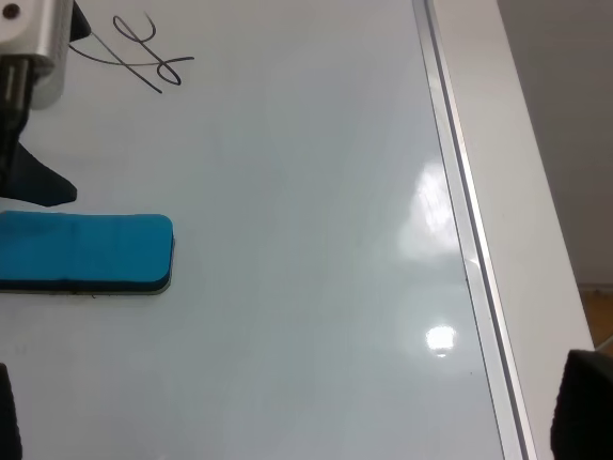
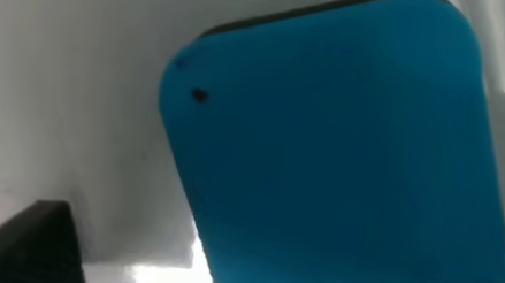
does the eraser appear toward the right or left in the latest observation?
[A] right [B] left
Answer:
[A] right
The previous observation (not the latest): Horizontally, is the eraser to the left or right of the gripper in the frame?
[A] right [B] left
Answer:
[B] left
